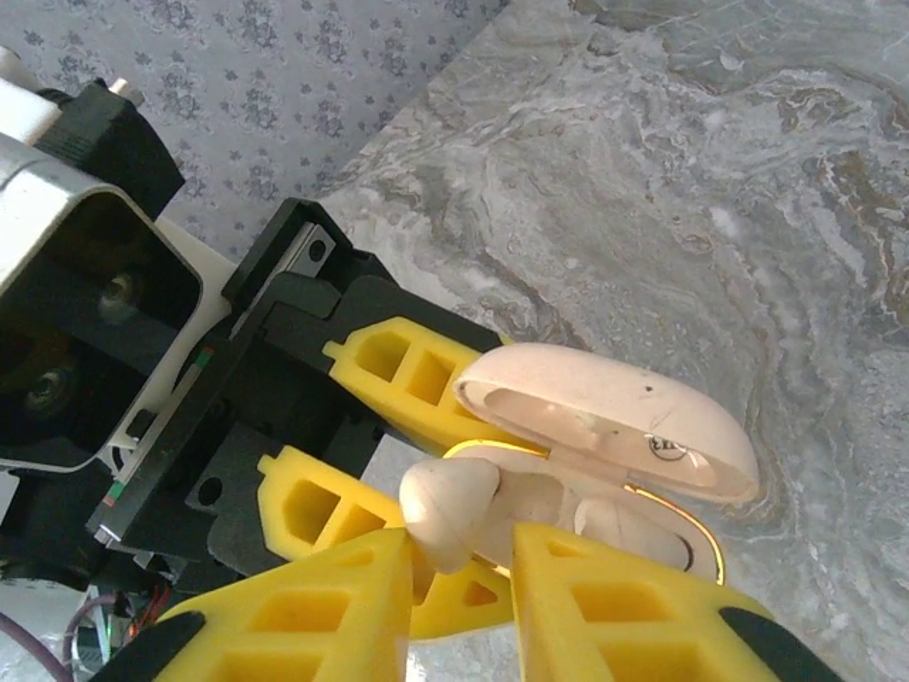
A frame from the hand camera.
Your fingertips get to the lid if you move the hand 0.020 m to the right, 0.024 m up and 0.008 m forward.
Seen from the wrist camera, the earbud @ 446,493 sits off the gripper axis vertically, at 0.012 m up.
